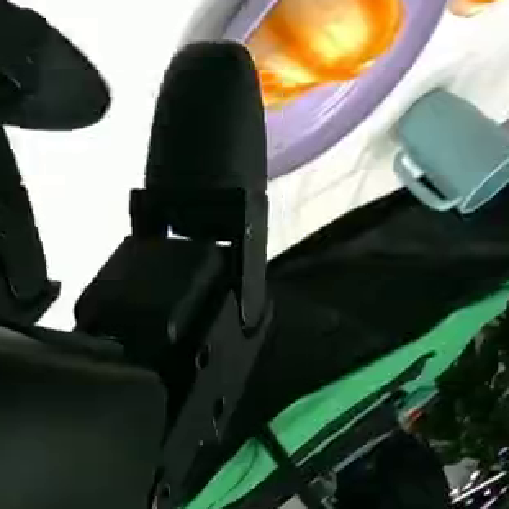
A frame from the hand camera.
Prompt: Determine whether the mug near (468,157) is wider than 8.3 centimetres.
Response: Yes.

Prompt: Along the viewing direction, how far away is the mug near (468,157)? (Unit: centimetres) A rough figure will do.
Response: 56 centimetres.

